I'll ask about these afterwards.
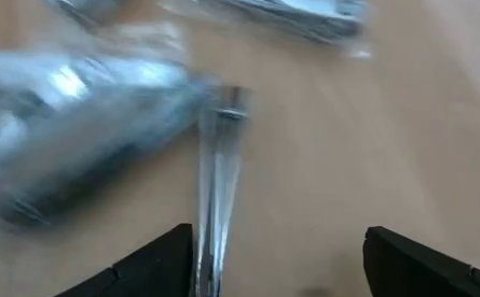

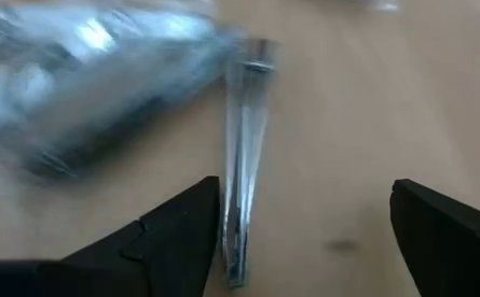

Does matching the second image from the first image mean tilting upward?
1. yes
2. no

2

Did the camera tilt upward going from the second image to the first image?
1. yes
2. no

1

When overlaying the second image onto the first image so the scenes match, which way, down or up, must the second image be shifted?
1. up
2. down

2

